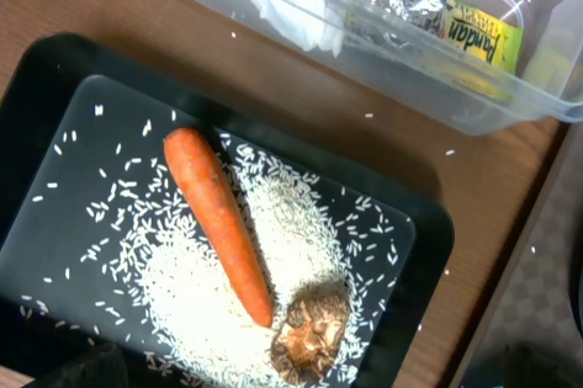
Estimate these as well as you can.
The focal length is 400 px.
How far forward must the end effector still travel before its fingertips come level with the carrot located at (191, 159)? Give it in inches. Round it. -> 6in
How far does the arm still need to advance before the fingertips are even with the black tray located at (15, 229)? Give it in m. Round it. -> 0.16m
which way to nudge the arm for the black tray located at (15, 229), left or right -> Left
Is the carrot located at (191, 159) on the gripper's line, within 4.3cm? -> No
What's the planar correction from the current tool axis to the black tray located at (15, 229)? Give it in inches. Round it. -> Left 8in, down 2in
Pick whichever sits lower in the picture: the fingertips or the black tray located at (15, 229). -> The fingertips
